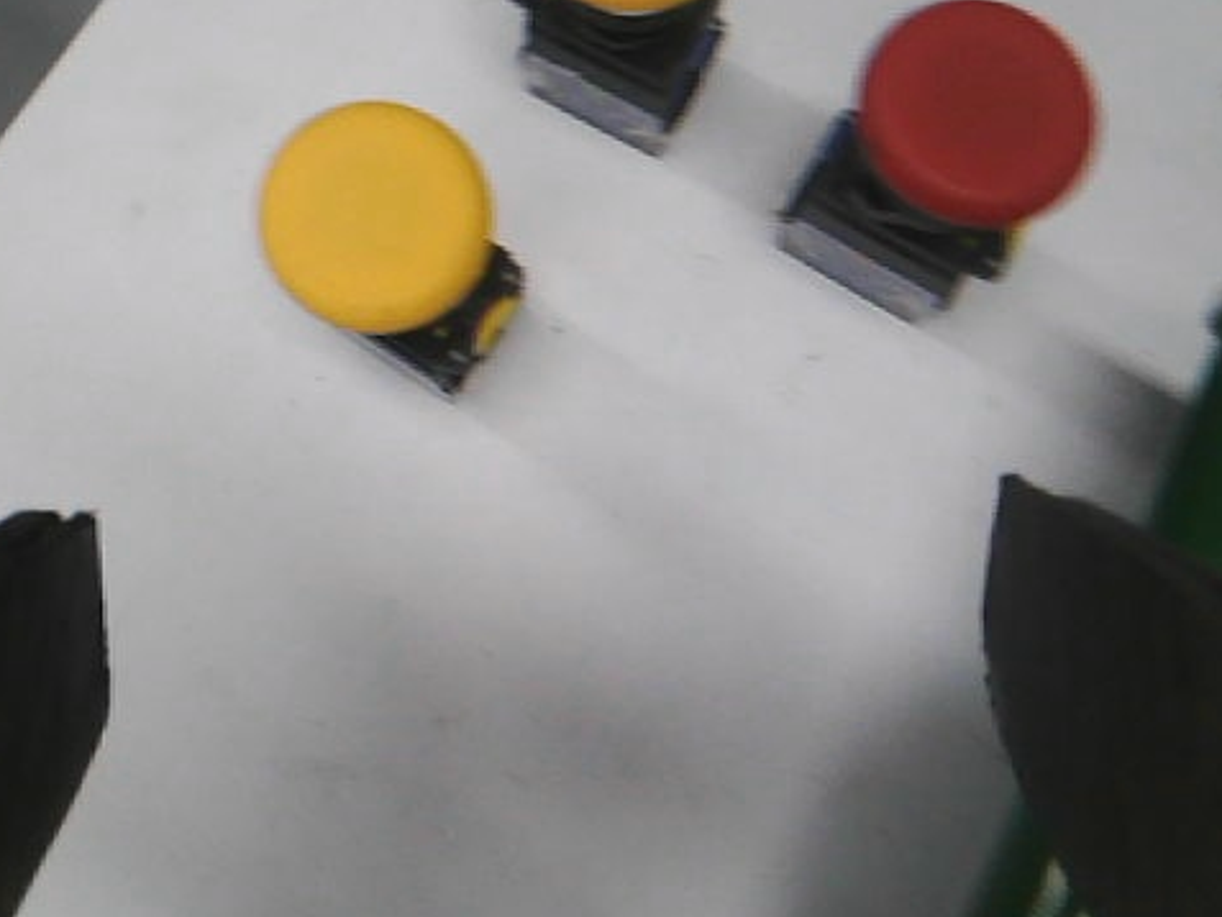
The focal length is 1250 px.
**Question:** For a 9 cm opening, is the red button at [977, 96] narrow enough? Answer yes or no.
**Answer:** Yes.

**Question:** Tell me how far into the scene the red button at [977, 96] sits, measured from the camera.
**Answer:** 20.4 cm.

